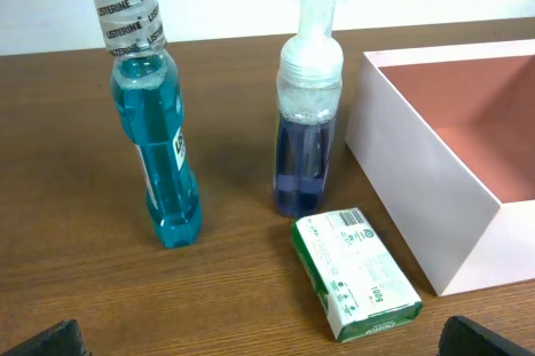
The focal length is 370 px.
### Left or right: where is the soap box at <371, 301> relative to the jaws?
right

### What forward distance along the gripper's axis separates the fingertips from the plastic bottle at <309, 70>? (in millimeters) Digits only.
177

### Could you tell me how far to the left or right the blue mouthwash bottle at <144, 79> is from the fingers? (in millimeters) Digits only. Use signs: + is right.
-64

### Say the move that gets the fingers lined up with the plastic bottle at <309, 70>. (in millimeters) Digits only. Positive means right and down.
27, -47

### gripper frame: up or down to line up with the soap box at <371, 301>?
down

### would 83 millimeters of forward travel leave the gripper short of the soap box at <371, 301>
yes

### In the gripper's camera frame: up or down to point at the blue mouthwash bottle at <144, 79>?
up

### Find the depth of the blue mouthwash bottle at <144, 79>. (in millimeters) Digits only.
194

